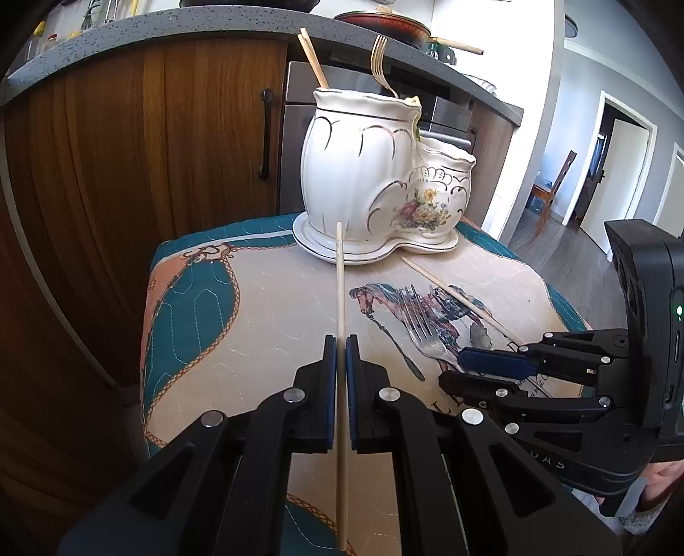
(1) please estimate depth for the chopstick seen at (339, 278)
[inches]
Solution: About 6.2 in.
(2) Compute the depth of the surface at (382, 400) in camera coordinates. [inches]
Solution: About 3.0 in.
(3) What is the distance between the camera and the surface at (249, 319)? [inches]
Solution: About 7.1 in.
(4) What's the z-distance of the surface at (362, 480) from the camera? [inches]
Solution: About 4.2 in.
